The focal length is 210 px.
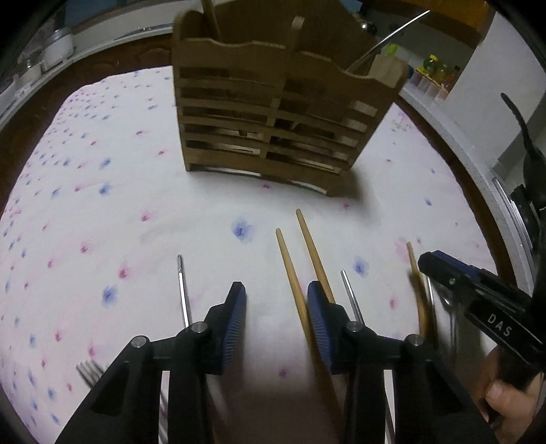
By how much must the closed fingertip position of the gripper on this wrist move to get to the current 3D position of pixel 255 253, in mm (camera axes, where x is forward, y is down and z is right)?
(69, -9, -16)

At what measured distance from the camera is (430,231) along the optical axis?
0.882 feet

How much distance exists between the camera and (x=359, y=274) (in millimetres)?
211

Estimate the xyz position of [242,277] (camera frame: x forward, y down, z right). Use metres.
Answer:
(0.186, 0.045, -0.026)

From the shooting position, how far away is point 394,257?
0.760 ft

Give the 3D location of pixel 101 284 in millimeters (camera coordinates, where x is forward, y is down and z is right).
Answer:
(152, 55, -160)

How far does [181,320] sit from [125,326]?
0.180 ft

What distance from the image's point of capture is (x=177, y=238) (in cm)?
19.2

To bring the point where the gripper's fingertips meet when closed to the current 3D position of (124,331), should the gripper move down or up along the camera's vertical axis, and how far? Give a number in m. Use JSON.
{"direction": "down", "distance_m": 0.057}

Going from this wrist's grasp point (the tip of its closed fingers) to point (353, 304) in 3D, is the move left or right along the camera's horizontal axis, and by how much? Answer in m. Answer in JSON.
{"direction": "right", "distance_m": 0.078}

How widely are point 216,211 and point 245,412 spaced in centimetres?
18.8

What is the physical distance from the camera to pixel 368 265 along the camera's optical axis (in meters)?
0.218

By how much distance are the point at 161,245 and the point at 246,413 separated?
166 millimetres

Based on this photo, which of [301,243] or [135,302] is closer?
[135,302]

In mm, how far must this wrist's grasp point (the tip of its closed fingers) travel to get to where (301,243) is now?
90

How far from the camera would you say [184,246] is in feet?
0.620

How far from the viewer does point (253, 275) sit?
0.618 feet

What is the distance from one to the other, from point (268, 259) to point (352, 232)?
4.00 inches

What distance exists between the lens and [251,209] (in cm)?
22.2

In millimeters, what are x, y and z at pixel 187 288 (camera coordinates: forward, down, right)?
(171, 53, -73)

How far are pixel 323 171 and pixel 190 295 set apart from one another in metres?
0.175

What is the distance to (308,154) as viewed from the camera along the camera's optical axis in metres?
0.200

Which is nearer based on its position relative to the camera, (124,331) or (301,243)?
(124,331)

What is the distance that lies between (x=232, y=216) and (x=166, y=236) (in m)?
0.069

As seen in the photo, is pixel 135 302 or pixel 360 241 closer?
pixel 135 302
